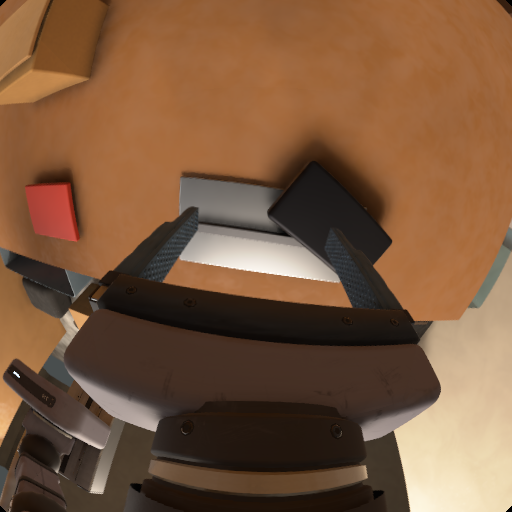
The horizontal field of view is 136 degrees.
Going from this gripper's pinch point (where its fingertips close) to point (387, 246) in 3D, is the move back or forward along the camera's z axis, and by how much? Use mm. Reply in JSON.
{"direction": "forward", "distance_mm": 51}

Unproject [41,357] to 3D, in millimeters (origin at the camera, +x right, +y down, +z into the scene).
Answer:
(-2442, 1155, 1374)

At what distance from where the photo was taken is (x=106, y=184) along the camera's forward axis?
0.269m

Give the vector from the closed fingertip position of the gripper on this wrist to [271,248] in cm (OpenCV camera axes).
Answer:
(1.4, 1.7, 10.1)

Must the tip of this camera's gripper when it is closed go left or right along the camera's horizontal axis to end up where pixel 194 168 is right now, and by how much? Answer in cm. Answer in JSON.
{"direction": "left", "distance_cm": 8.9}

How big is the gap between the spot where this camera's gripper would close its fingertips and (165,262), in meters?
0.105

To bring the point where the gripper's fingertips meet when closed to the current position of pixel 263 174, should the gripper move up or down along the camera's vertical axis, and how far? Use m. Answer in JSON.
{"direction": "up", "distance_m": 0.077}

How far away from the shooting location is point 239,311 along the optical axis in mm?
73

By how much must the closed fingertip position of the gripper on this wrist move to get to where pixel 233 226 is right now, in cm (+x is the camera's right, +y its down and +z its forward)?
(-3.8, -1.3, 8.2)

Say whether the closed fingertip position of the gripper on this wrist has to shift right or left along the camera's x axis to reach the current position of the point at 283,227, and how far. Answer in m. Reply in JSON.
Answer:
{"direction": "right", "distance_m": 0.025}

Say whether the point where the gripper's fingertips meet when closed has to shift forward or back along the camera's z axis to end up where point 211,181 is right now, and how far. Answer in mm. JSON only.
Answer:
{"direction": "forward", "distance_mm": 57}

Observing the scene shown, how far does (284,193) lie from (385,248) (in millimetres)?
158

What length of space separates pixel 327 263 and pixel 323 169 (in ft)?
0.387

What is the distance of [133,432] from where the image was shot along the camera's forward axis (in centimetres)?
310.2

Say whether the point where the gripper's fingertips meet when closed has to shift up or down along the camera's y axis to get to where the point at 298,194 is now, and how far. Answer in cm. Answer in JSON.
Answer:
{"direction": "up", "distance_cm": 4.3}

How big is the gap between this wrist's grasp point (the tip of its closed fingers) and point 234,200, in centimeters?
9.0

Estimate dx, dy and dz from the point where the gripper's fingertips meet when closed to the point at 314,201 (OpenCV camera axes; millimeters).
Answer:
(60, -36, 34)

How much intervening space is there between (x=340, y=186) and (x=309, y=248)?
8.5 centimetres

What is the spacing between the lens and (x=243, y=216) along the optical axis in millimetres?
285

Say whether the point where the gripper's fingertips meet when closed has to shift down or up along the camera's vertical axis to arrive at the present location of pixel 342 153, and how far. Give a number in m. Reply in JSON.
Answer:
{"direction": "up", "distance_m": 0.105}
